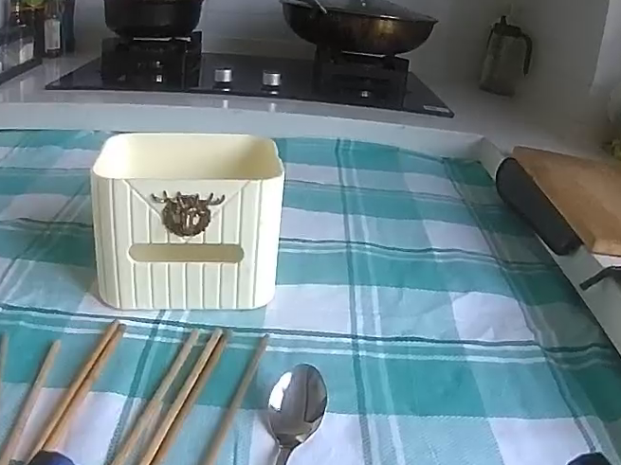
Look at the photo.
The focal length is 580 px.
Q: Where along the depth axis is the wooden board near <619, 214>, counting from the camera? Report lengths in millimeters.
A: Maybe 622 millimeters.
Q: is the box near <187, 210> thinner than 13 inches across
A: yes
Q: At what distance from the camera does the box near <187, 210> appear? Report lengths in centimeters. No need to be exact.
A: 45 centimeters from the camera.
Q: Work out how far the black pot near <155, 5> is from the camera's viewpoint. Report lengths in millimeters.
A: The camera is 1006 millimeters from the black pot near <155, 5>.
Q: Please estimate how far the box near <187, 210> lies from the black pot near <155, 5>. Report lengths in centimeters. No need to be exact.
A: 76 centimeters or so.
